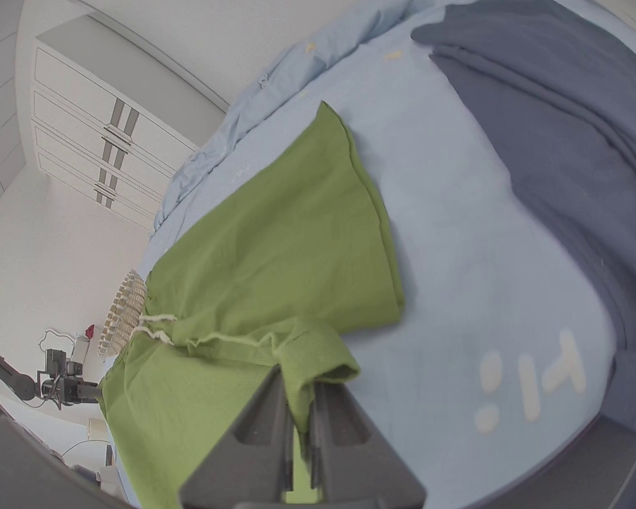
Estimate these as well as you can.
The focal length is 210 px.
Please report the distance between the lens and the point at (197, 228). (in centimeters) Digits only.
28.3
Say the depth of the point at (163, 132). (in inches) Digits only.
40.3
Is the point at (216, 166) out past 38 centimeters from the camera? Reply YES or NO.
YES.
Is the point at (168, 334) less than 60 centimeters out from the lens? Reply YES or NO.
YES.
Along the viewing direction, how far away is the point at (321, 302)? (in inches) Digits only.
5.0
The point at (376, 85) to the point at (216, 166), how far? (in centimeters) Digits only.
55.6
